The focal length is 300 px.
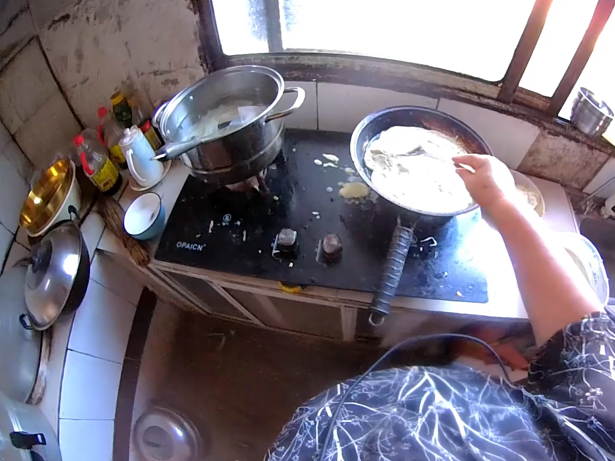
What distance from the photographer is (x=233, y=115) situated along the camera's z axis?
618 millimetres

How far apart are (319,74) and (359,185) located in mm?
347

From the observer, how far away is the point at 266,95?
0.558 meters

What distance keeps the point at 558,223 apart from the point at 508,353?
455mm

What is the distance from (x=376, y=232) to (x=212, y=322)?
0.939m

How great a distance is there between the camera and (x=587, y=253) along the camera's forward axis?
556 millimetres

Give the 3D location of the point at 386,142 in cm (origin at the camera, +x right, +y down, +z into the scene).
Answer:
(16.4, -19.3, 59.9)

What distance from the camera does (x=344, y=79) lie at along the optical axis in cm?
72.0

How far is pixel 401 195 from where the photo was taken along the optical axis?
526mm

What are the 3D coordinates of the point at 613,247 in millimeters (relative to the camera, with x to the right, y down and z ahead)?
(1233, 48, 709)

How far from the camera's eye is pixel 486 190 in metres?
0.348

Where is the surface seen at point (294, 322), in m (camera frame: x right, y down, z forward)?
(-0.060, 0.358, 1.113)

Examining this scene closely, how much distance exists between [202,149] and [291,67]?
1.213 feet

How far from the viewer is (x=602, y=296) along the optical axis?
1.496 feet

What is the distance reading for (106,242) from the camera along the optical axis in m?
0.815

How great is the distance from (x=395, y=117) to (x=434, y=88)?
0.182 meters

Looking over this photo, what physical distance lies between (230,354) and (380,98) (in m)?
1.204

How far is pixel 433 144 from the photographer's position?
1.921 ft
